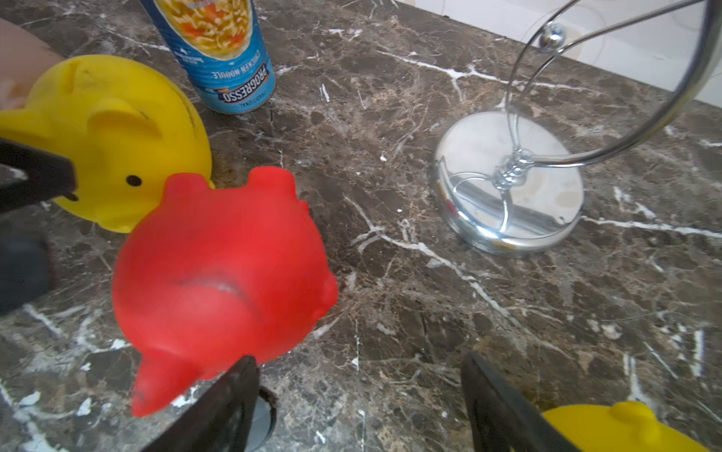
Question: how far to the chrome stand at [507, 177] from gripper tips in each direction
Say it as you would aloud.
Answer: Thirteen centimetres to the right, two centimetres up, seventeen centimetres forward.

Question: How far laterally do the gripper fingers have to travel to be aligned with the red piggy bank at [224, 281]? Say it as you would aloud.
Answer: Six centimetres to the left.

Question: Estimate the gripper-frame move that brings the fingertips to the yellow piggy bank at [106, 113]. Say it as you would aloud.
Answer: Fourteen centimetres to the left, eight centimetres up, eight centimetres forward.

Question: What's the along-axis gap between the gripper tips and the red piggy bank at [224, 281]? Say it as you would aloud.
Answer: Three centimetres.

